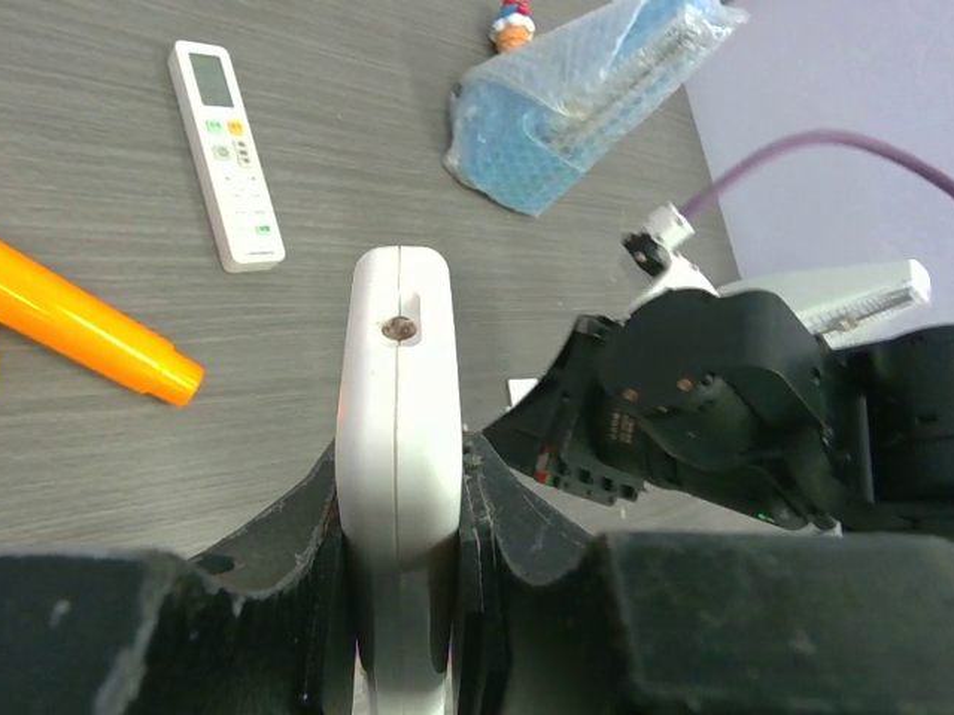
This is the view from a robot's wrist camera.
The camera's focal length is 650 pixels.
Would you mind estimating how wide the slim white plastic remote control at pixel [218, 127] is? I need it in millimetres.
39 millimetres
Quick one: depth of the slim white plastic remote control at pixel [218, 127]? I need it in millimetres.
400 millimetres
Along whichever side is longest, how long is the slim white plastic remote control at pixel [218, 127]? I need it in millimetres.
154 millimetres
